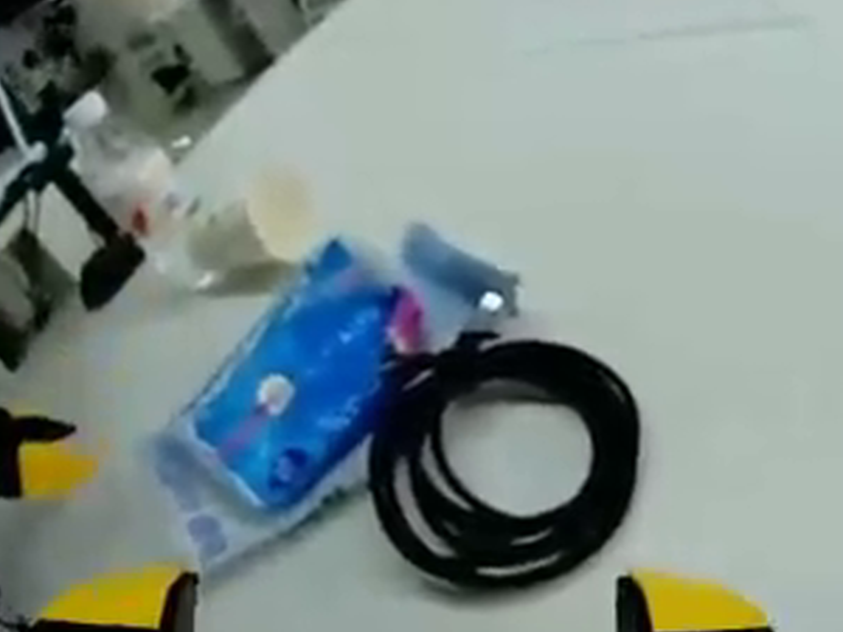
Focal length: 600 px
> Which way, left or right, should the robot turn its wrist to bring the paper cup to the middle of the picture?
Left.
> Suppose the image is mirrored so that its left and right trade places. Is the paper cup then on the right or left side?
Right.
